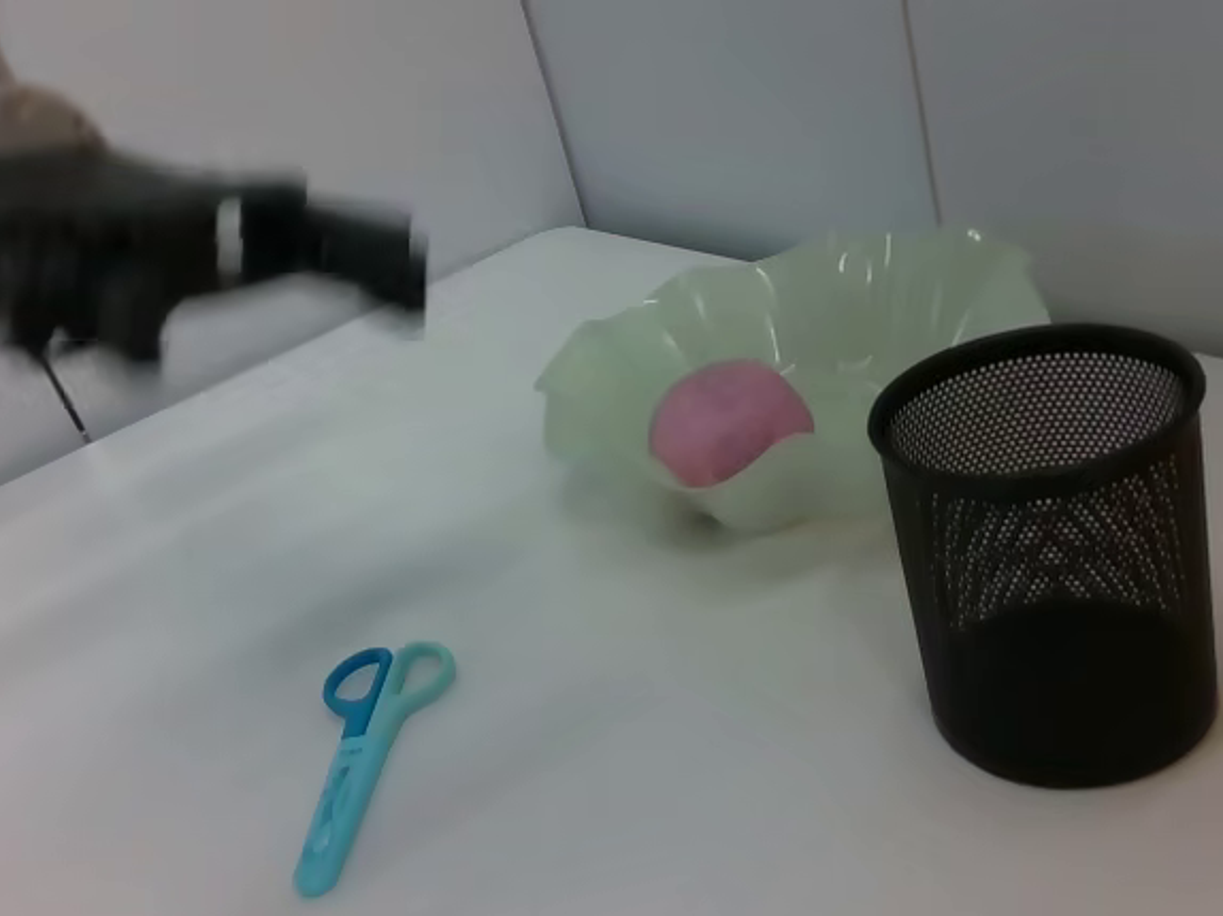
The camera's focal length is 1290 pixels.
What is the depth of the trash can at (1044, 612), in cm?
36.3
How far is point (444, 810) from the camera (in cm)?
42.8
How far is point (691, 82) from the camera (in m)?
0.78
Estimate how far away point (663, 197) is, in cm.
87.5
